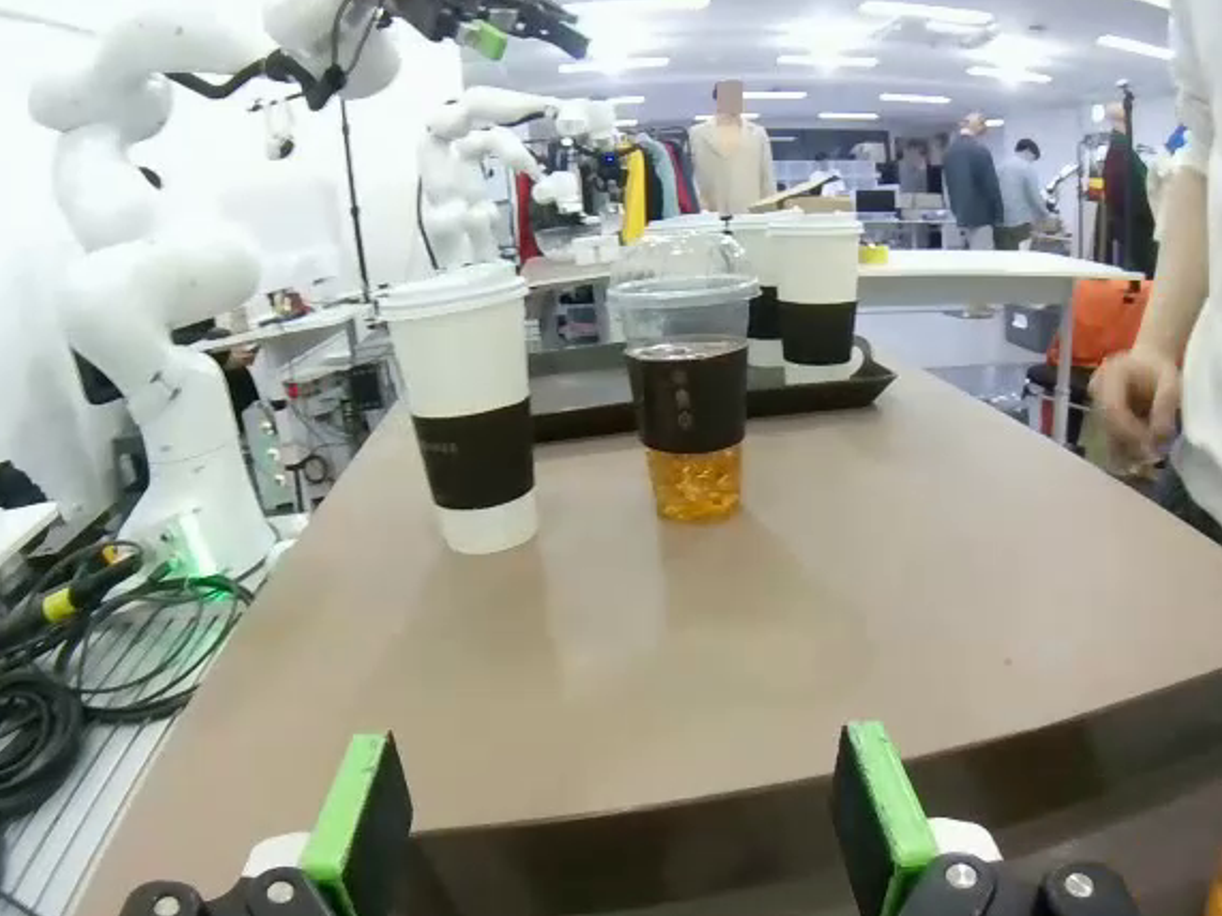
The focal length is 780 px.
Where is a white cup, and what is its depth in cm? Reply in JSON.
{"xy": [452, 319], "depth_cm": 40.6}
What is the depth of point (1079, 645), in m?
0.317
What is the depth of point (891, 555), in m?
0.420
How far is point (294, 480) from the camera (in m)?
2.679
